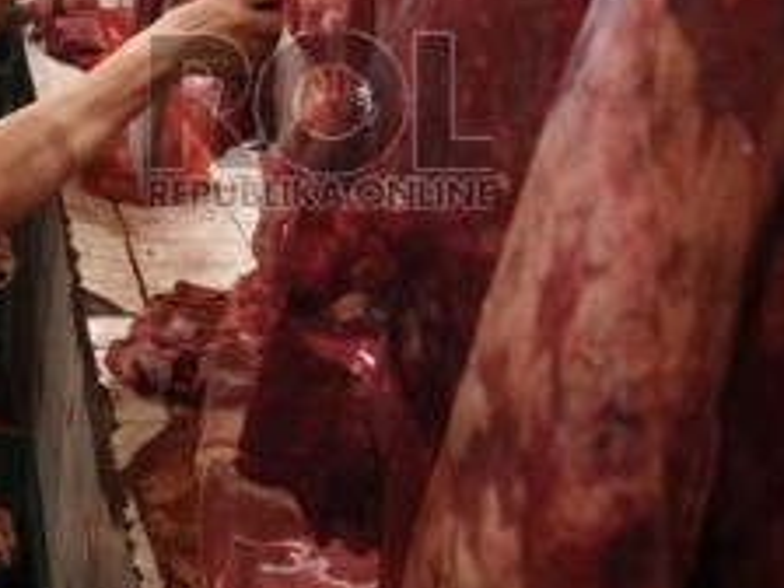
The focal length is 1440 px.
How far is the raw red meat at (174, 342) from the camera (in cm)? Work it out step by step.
Edges: (183, 281), (148, 396)
Real size ≈ 26.4 cm
Size in the image = √((183 - 148)² + (396 - 281)²) = 120 px
Depth = focal length × real size / size in the image = 1440 × 26.4 / 120 = 316.8 cm
